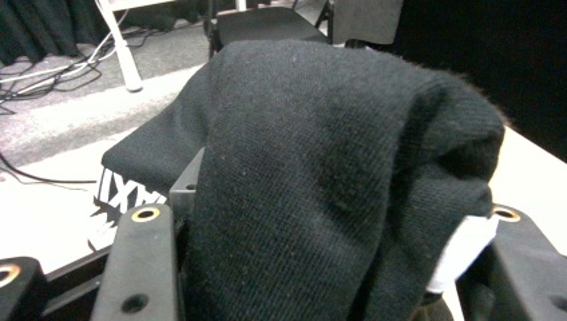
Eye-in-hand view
Query: How far back from the lens is pixel (x=103, y=111)?
1. 1.41 m
2. 0.92 m
Result: 1
Query: The black knitted cloth located at (x=334, y=134) closer than 0.024 m to the lens?
1. No
2. Yes
Result: 1
Query: Is pixel (x=72, y=273) farther from the camera than pixel (x=123, y=43), or is it the other way around?
1. pixel (x=72, y=273)
2. pixel (x=123, y=43)
Result: 2
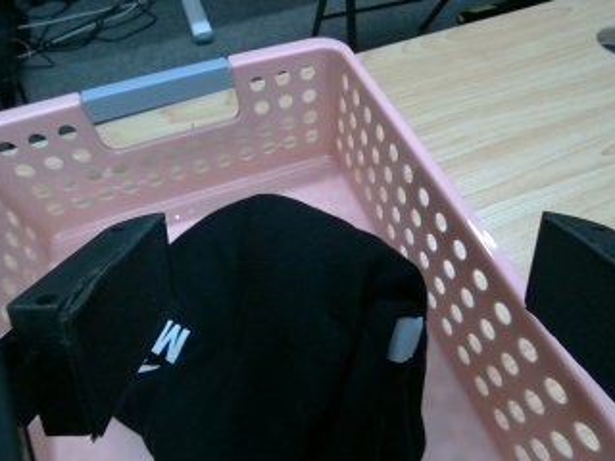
Query: How far back from the lens is the black cloth located at (x=295, y=325)?
1. 0.03 m
2. 0.06 m
3. 0.13 m
4. 0.01 m
Result: 3
Query: Pixel (x=377, y=143) closer than 0.093 m to the lens?
1. Yes
2. No
Result: 2
Query: Is pixel (x=66, y=273) farther from the camera than pixel (x=262, y=369), or is it the other way around?
1. pixel (x=262, y=369)
2. pixel (x=66, y=273)
Result: 1
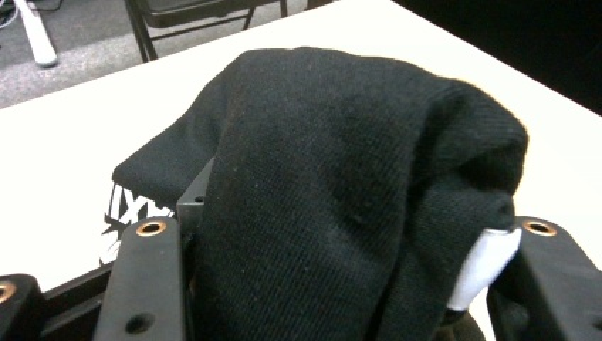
Query: How far back from the lens is pixel (x=161, y=93)?
1. 1.28 m
2. 0.28 m
3. 2.73 m
4. 0.60 m
Result: 2
Query: Pixel (x=151, y=125) closer than 0.1 m to the lens?
1. No
2. Yes
Result: 1
Query: Is pixel (x=63, y=44) farther from the camera than pixel (x=293, y=232), or is it the other way around?
1. pixel (x=63, y=44)
2. pixel (x=293, y=232)
Result: 1
